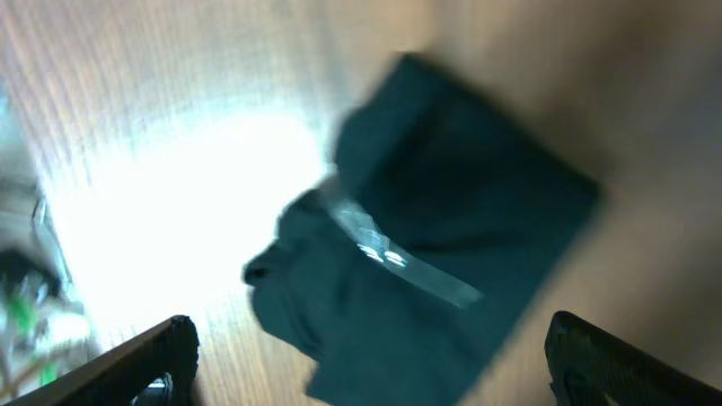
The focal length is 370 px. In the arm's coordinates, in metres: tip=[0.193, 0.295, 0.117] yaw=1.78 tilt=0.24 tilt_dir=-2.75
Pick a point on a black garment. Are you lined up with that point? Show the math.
Black garment: at (465, 192)
Spot straight below the gripper: (370, 226)
Offset right in the image ≈ 0.049 m
Offset up in the image ≈ 0.019 m
Image right, in the arm's axes = (cos(yaw), sin(yaw)) = (cos(1.78), sin(1.78)) = (-0.208, 0.978)
Image up, in the arm's axes = (-sin(yaw), cos(yaw)) = (-0.978, -0.208)
Move = offset right · image right + offset up · image up = 0.049 · (-0.208, 0.978) + 0.019 · (-0.978, -0.208) = (-0.029, 0.044) m
Goal = tip + move = (0.193, 0.295) + (-0.029, 0.044) = (0.164, 0.339) m
Distance to move = √((-0.029)² + 0.044²) = 0.053 m
Lined up (within 0.02 m)? 0.053 ≥ 0.02, so no
